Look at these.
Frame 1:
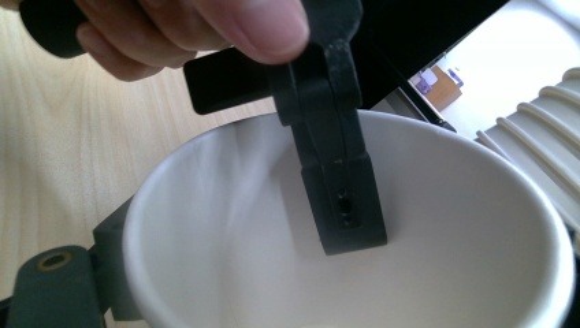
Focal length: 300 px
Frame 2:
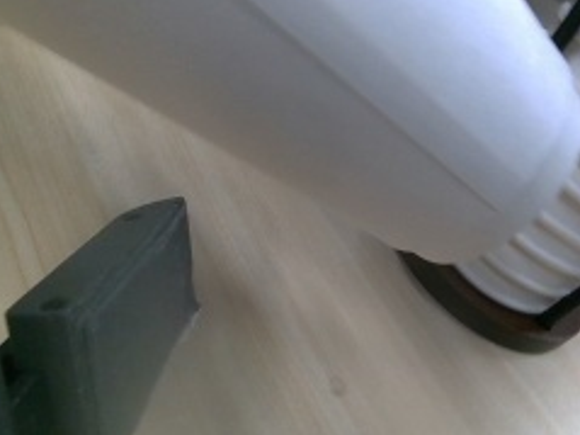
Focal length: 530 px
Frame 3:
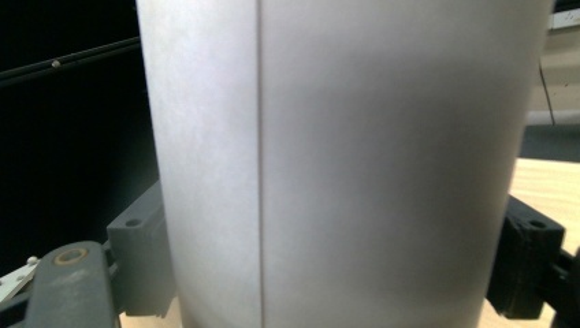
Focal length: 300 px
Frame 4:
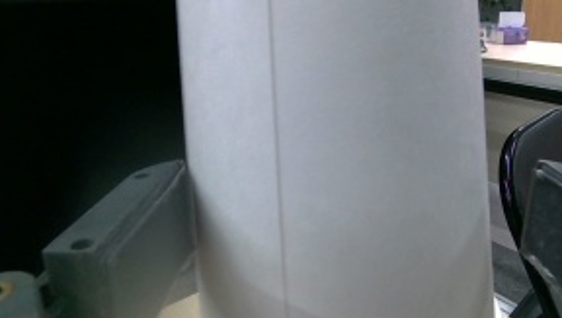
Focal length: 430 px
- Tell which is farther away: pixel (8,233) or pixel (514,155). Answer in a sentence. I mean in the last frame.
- Of pixel (8,233) and pixel (514,155), the camera is farther from pixel (8,233).
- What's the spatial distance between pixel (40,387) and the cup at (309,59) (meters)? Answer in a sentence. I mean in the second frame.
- Between pixel (40,387) and the cup at (309,59), the distance is 0.060 m.
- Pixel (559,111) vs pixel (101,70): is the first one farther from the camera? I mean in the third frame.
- yes
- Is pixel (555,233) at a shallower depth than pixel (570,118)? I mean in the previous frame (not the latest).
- yes
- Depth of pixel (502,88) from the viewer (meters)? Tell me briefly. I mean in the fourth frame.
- The camera sees pixel (502,88) at a depth of 1.201 m.
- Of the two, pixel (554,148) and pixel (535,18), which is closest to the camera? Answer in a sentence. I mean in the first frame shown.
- Between pixel (554,148) and pixel (535,18), the one closer to the camera is pixel (554,148).
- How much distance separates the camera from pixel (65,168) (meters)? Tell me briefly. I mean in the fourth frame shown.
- The camera is separated from pixel (65,168) by 1.168 m.
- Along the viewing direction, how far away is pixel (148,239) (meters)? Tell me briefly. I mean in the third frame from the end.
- Measured from the camera, pixel (148,239) is 0.085 m away.
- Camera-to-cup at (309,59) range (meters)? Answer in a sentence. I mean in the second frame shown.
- The cup at (309,59) has a depth from the camera of 0.087 m.
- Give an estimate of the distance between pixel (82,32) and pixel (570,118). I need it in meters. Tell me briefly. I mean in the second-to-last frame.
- The 3D distance between pixel (82,32) and pixel (570,118) comes to 1.915 m.
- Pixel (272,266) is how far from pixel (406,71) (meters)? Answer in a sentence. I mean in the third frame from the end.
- A straight line from pixel (406,71) to pixel (272,266) would be 0.106 m long.
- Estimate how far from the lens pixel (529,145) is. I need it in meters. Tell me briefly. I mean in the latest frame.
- The camera is separated from pixel (529,145) by 0.685 m.
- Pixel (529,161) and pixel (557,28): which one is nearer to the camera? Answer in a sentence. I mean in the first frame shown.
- Looking at pixel (529,161) and pixel (557,28), what sits nearer the lens is pixel (529,161).
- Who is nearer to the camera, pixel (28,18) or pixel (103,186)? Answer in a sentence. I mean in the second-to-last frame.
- Checking pixel (28,18) against pixel (103,186), the one with less depth is pixel (28,18).
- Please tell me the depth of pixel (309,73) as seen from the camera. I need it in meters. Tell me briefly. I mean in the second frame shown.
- The depth of pixel (309,73) is 0.089 m.
